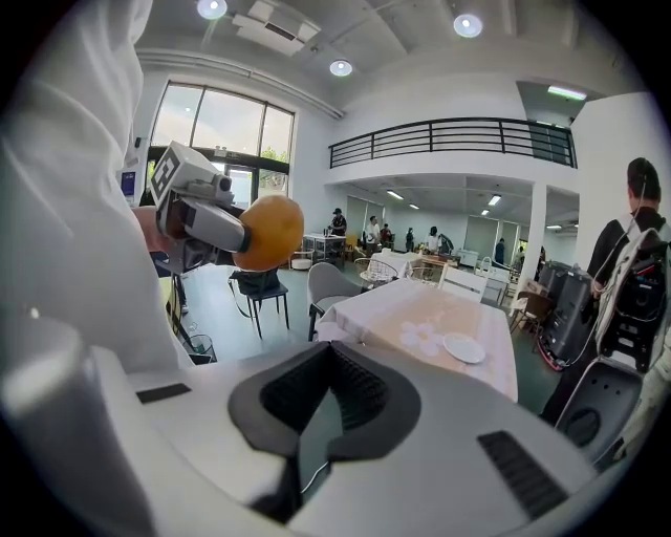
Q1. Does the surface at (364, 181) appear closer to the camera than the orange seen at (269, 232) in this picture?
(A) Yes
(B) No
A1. B

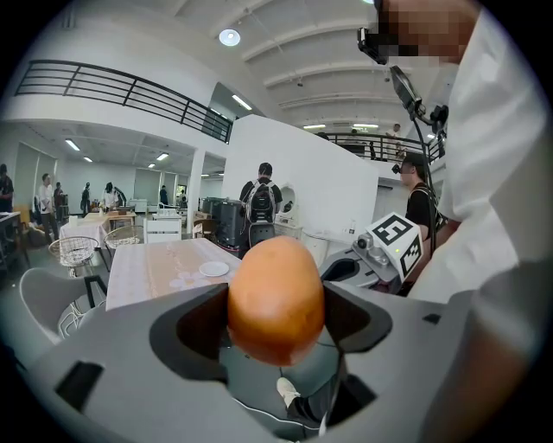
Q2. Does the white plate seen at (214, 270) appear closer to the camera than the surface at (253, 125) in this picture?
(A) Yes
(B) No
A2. A

